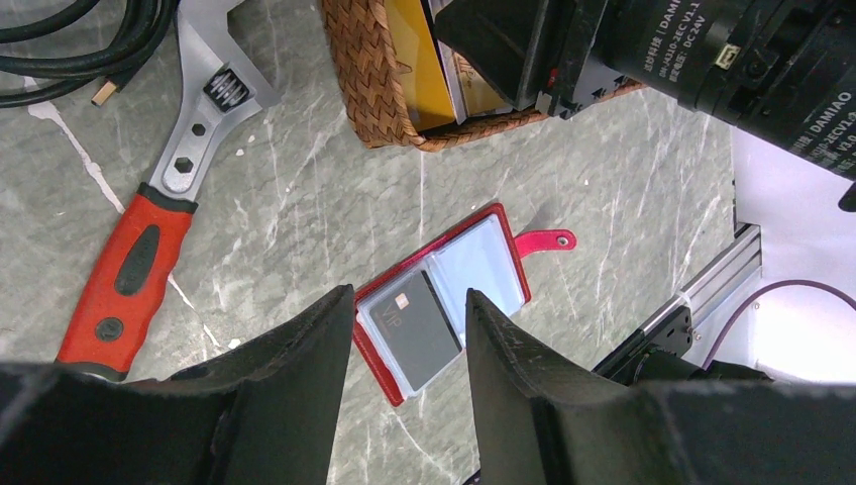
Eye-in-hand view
Edge to edge, how wide is the black card at (408,315)? Approx. 5 centimetres.
Estimate how far from the lens the black card at (408,315) is. Approx. 33 centimetres.
